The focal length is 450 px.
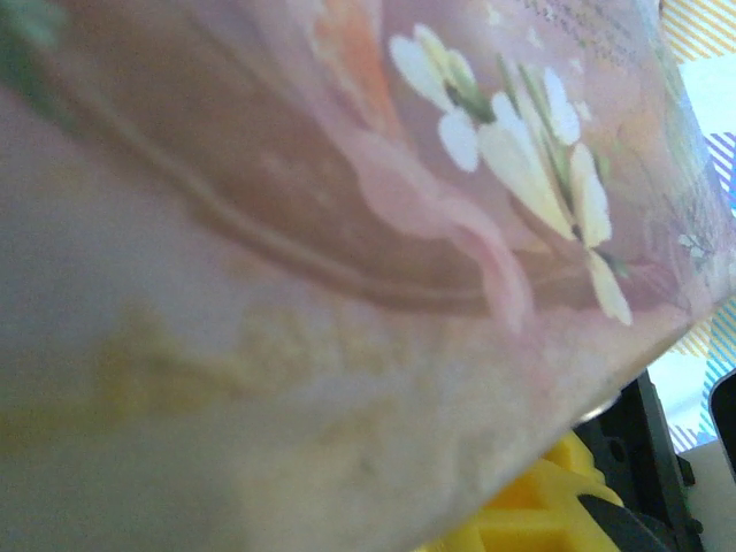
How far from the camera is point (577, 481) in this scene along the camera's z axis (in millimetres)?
66

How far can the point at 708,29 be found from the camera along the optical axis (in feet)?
1.72

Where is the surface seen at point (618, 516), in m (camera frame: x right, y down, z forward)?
(0.033, 0.031, 0.057)

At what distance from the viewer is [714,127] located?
0.52 meters

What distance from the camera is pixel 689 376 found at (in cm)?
53.9

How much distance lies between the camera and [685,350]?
1.780 feet

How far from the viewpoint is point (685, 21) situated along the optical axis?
0.54 metres

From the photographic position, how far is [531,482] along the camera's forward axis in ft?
0.22

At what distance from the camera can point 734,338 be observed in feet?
1.67

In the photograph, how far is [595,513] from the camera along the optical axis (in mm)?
58
